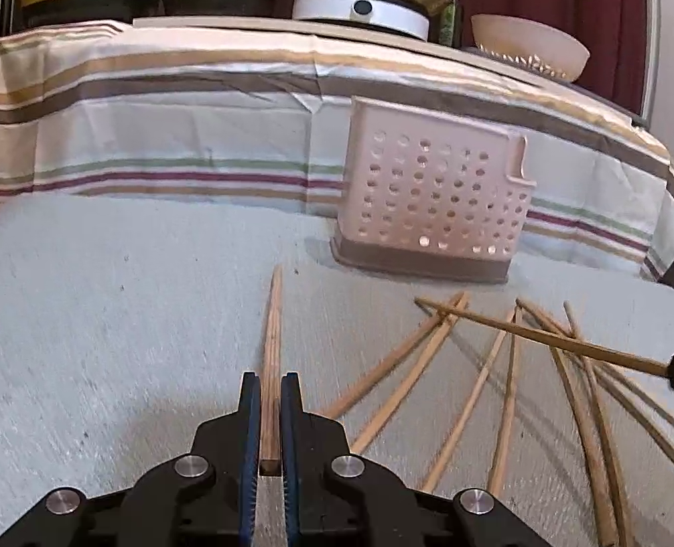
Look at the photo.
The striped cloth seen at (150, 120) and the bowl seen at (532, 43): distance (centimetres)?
61.1 centimetres
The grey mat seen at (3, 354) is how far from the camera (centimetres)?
17.9 centimetres
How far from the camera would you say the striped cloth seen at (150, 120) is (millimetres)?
505 millimetres
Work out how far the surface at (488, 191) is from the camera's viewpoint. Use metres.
0.352 metres
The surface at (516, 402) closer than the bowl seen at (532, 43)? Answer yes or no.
Yes
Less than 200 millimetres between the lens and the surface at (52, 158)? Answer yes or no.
No
